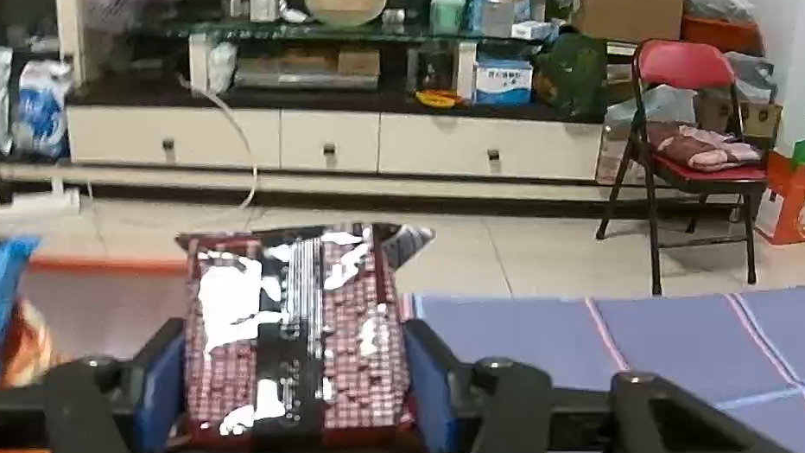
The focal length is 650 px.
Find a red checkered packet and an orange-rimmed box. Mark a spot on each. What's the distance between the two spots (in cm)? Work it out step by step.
Red checkered packet: at (292, 328), depth: about 12.3 cm
Orange-rimmed box: at (148, 290), depth: about 38.1 cm
Offset in the image plane: about 10.2 cm
Depth offset = 38.1 - 12.3 = 25.8 cm
Straight-line distance = sqrt(offset in the image plane^2 + depth offset^2) = sqrt(10.2^2 + 25.8^2) = 27.7 cm
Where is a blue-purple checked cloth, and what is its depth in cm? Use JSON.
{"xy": [782, 360], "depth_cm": 40.7}
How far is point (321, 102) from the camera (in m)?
1.571
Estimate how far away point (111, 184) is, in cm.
169.8
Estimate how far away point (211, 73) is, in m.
1.598
